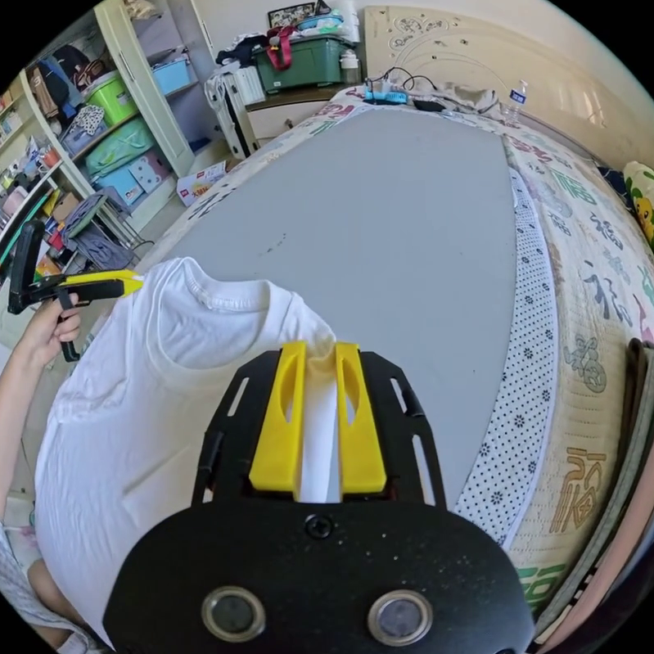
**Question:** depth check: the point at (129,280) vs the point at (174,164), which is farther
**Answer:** the point at (174,164)

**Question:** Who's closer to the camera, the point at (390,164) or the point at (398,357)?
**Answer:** the point at (398,357)

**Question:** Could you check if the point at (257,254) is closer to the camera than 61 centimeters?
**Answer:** yes

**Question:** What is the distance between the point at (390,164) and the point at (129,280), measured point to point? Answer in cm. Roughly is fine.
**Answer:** 65 centimeters

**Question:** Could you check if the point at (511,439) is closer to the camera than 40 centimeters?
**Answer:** yes

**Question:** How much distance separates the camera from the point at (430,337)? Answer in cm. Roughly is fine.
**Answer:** 29 centimeters

